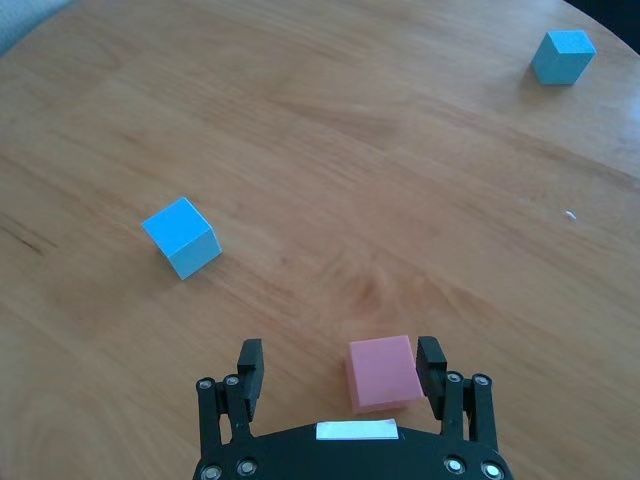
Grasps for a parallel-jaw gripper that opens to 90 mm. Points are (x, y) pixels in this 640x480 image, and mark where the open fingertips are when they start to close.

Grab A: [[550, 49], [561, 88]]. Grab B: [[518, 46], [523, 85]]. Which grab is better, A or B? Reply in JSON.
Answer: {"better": "A", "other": "slips"}

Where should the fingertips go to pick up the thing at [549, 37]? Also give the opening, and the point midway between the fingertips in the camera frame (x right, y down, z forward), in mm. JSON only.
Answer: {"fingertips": [[521, 44], [578, 95]], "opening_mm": 73, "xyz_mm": [201, -151, 335]}

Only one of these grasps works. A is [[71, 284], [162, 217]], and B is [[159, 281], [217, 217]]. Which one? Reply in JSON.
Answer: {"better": "B", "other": "slips"}

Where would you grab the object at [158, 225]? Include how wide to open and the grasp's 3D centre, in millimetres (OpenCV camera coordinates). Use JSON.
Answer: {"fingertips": [[151, 271], [221, 222]], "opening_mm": 52, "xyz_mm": [-80, 1, 245]}

